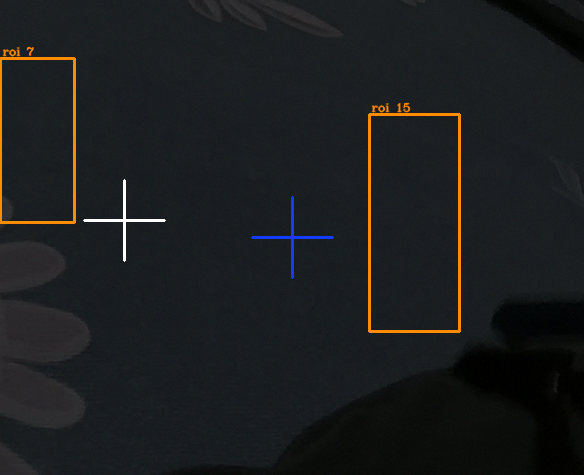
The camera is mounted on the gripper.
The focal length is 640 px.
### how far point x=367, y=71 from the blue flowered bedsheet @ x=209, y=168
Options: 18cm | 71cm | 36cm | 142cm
18cm

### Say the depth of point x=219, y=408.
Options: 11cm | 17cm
17cm

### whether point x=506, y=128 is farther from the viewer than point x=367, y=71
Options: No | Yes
Yes

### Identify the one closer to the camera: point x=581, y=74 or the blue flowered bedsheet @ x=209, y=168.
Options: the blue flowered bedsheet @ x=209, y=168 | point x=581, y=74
the blue flowered bedsheet @ x=209, y=168

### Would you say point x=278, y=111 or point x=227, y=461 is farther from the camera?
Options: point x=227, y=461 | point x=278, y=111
point x=278, y=111

